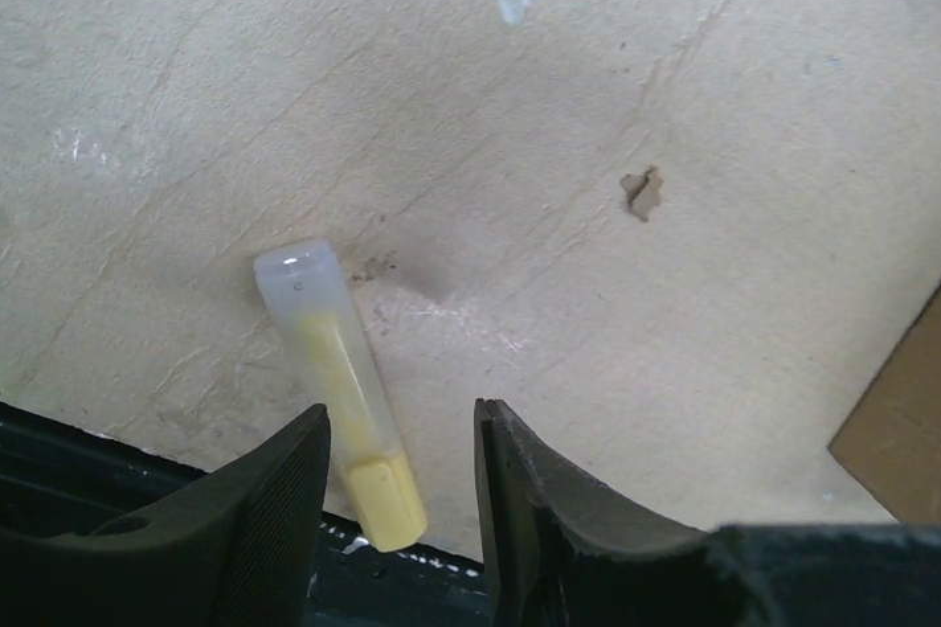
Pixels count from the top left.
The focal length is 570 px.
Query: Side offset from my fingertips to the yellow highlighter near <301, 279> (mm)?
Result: left: 30
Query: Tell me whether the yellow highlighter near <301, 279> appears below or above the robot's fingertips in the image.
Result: Above
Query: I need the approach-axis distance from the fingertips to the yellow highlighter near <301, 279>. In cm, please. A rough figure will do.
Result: 3
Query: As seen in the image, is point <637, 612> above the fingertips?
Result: No
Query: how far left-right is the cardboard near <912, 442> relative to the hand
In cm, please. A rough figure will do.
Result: right: 18
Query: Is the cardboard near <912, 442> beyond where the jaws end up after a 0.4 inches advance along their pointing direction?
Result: Yes
